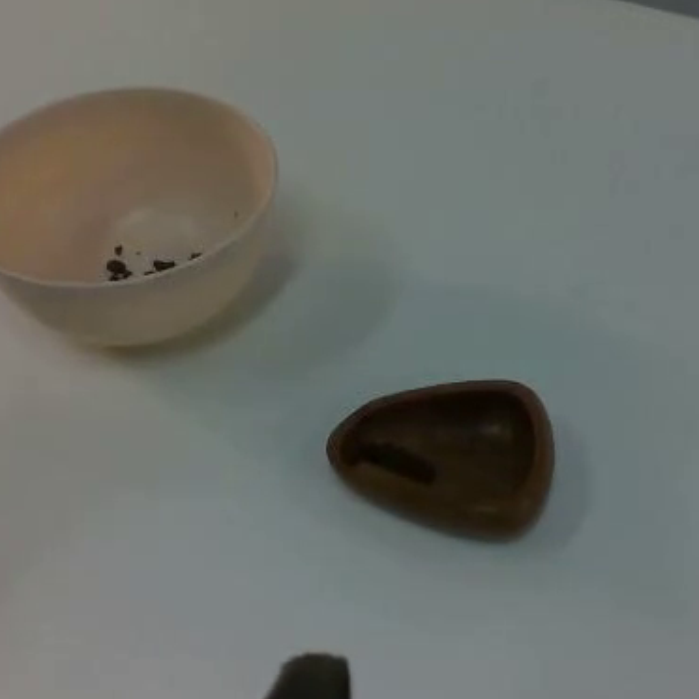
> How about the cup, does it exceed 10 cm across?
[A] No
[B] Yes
[A] No
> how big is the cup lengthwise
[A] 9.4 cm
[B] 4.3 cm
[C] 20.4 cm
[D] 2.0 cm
[A] 9.4 cm
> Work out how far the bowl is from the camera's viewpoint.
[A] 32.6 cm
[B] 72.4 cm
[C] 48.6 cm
[C] 48.6 cm
